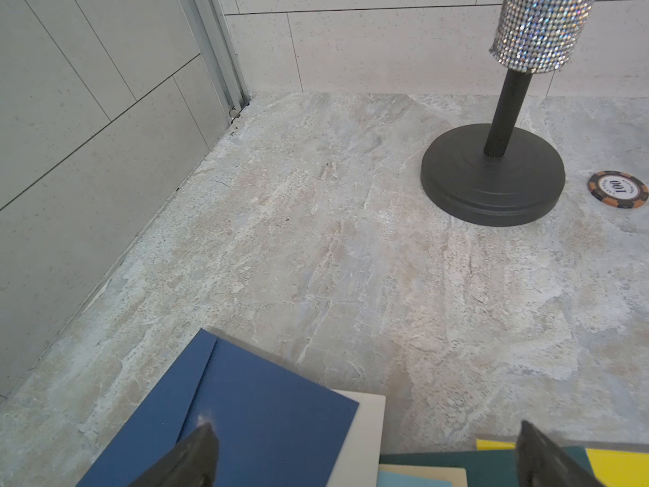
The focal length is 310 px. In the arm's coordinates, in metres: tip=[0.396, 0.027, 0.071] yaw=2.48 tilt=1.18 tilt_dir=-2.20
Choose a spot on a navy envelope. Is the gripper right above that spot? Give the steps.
Navy envelope: at (262, 430)
Where the gripper would land: (380, 467)
Offset right in the picture ≈ -0.056 m
Offset up in the picture ≈ 0.013 m
Picture right, in the arm's axes = (cos(yaw), sin(yaw)) = (cos(2.48), sin(2.48)) = (-0.789, 0.614)
Picture up, in the arm's axes = (-sin(yaw), cos(yaw)) = (-0.614, -0.789)
Move = offset right × picture right + offset up × picture up = -0.056 × (-0.789, 0.614) + 0.013 × (-0.614, -0.789) = (0.036, -0.045) m
Goal = tip + move = (0.396, 0.027) + (0.036, -0.045) = (0.432, -0.018) m
Length of the move = √(0.036² + (-0.045)²) = 0.058 m
Lined up (within 0.02 m)? 0.058 ≥ 0.02, so no
